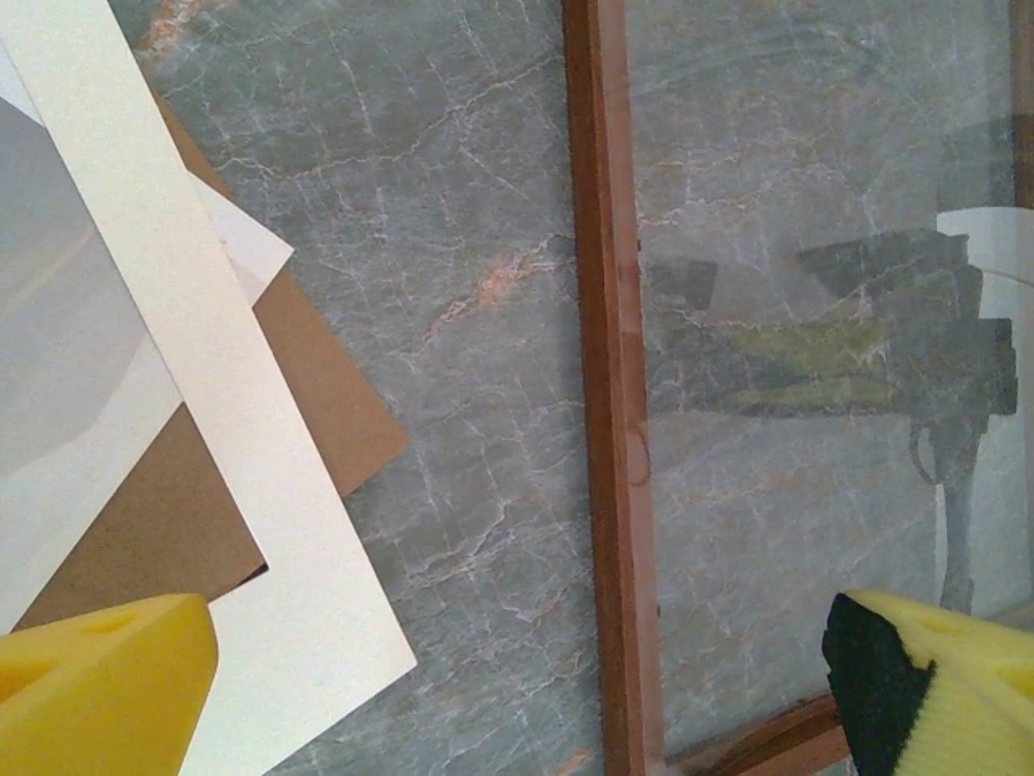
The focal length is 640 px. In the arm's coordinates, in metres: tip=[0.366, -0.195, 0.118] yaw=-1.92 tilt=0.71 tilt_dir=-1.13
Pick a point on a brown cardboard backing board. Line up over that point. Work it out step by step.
Brown cardboard backing board: pixel (170, 532)
Spot straight below the gripper: (337, 522)
Gap right in the image ≈ -0.042 m
Gap up in the image ≈ 0.001 m
Image right, in the arm's axes = (cos(yaw), sin(yaw)) = (cos(-1.92), sin(-1.92)) = (-0.342, -0.940)
Image up, in the arm's axes = (-sin(yaw), cos(yaw)) = (0.940, -0.342)
Move = gap right × image right + gap up × image up = -0.042 × (-0.342, -0.940) + 0.001 × (0.940, -0.342) = (0.015, 0.039) m
Target = tip + move = (0.366, -0.195) + (0.015, 0.039) = (0.381, -0.156) m
Distance to move = √(0.015² + 0.039²) = 0.042 m
Lined up to begin with (within 0.02 m)? 0.042 ≥ 0.02, so no
